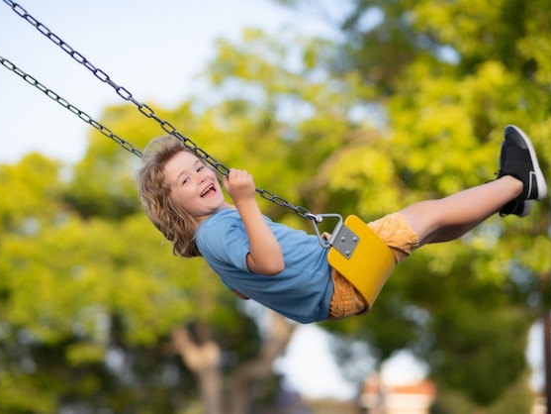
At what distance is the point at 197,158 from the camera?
3935mm

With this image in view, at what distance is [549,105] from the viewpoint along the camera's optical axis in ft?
36.4

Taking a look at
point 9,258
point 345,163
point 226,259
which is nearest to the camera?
point 226,259

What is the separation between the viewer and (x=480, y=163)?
11137 mm

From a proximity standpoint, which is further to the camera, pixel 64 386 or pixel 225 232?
pixel 64 386

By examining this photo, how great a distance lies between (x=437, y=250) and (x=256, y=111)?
257 inches

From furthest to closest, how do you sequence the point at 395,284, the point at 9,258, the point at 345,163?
the point at 9,258 > the point at 395,284 > the point at 345,163

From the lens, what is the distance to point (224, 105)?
56.9 feet

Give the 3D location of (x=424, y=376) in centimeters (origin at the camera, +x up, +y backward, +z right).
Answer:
(-529, -2699, 466)

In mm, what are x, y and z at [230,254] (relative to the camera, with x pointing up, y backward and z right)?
(-193, -3551, -183)

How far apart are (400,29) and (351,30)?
0.88 metres

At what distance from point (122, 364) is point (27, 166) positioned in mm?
6388

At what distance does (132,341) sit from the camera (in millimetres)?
20815

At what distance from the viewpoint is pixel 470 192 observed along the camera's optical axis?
383cm

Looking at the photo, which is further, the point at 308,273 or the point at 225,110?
the point at 225,110

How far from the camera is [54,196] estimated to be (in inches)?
879

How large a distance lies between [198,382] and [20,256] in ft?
28.9

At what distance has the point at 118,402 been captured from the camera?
24085mm

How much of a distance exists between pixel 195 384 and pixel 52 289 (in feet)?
30.9

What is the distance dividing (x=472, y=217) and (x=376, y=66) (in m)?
11.4

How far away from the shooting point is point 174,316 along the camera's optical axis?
65.4 feet

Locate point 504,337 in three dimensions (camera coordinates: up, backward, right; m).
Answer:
(-3.84, -25.54, 6.74)
